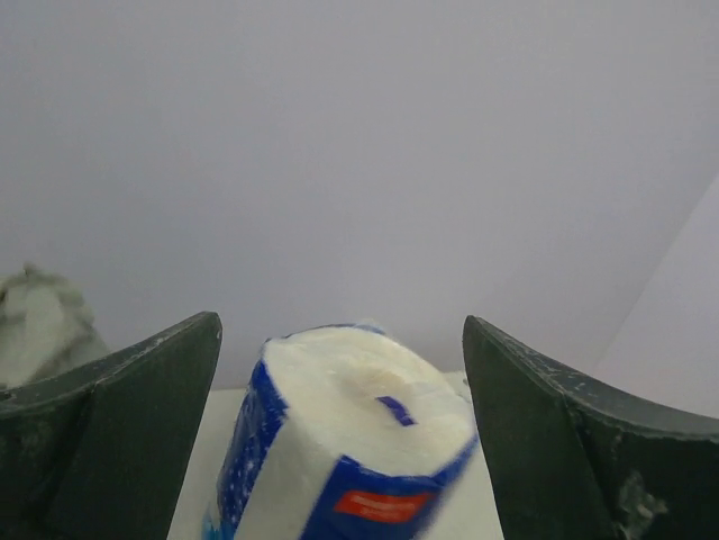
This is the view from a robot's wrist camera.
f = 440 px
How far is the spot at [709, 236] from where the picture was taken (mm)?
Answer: Along the camera's viewing axis, the spot at [709, 236] is 607 millimeters out.
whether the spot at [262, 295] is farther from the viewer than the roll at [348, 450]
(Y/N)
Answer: Y
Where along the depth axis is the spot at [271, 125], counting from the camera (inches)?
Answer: The distance from the camera to the spot at [271, 125] is 11.0 inches.
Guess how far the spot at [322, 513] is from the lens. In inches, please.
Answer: The camera is separated from the spot at [322, 513] by 6.3 inches.
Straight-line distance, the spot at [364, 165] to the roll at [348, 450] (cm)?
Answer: The spot at [364, 165] and the roll at [348, 450] sit about 22.1 centimeters from each other.
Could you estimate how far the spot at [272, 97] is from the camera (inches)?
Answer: The distance between the lens and the spot at [272, 97] is 10.7 inches.
